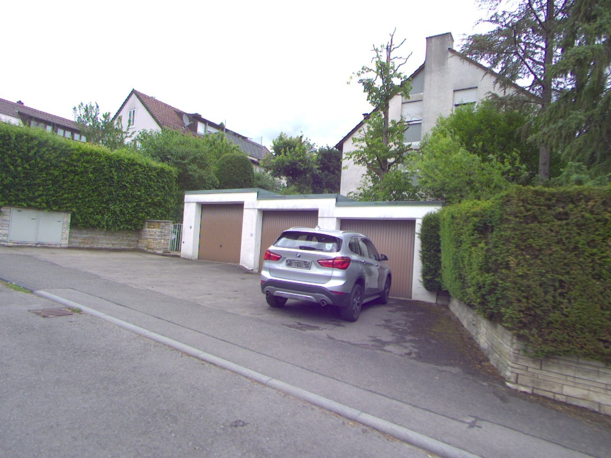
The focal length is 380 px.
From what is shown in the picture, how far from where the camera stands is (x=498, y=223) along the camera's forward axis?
14.8ft

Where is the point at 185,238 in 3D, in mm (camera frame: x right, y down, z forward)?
(-4686, 361, 15086)

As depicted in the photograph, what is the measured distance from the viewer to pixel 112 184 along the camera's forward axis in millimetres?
15192

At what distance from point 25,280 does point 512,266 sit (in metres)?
8.39

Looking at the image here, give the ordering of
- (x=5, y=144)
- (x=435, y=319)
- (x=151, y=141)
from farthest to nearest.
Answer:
(x=151, y=141)
(x=5, y=144)
(x=435, y=319)

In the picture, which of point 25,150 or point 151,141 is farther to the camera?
point 151,141

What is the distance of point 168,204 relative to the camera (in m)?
17.4

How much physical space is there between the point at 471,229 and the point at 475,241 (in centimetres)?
32

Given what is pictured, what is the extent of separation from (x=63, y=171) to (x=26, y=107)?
42.6 meters

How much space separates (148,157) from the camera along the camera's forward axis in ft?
59.4

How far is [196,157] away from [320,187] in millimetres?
14092

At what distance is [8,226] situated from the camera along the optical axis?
12465 millimetres

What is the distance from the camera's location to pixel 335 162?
3094 centimetres

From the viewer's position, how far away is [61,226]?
45.1 ft

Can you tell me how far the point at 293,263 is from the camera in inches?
260

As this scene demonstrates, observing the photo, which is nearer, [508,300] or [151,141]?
[508,300]

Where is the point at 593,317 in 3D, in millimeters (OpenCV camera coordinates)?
(2942, 872, 3677)

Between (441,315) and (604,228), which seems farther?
(441,315)

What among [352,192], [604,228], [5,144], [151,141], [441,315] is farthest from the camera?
[352,192]

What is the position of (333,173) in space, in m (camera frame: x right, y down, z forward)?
(2.49, -4.65, 32.61)

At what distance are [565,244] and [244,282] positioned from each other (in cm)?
797

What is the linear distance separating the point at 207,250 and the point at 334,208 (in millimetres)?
5819

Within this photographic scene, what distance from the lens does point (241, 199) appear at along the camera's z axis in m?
13.6
